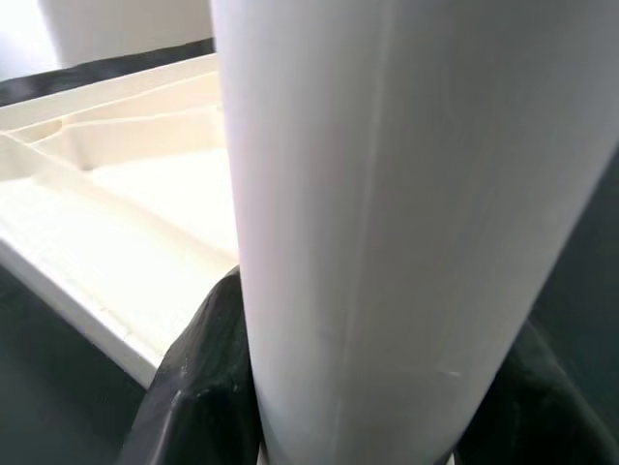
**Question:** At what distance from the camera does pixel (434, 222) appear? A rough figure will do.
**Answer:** about 2 in

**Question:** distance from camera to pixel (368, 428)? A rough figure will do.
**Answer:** about 2 in

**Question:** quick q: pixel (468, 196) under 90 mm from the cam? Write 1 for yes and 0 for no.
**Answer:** 1

